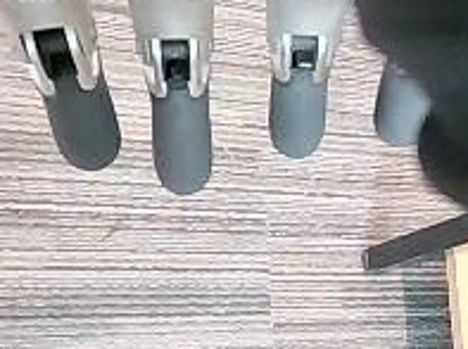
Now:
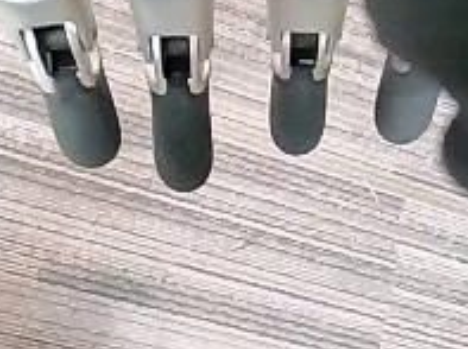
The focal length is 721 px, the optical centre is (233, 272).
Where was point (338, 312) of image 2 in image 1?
[222, 274]
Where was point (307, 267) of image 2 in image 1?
[180, 238]
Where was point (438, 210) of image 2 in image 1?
hidden
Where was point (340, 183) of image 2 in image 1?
hidden
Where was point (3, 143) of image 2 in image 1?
out of view
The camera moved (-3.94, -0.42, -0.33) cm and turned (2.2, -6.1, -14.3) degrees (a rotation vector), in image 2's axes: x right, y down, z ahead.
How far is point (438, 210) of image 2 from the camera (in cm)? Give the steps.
In image 1: hidden, so can't triangulate
Depth ~ 66.6 cm
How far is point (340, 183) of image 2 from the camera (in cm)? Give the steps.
In image 1: hidden, so can't triangulate
Depth ~ 64.0 cm
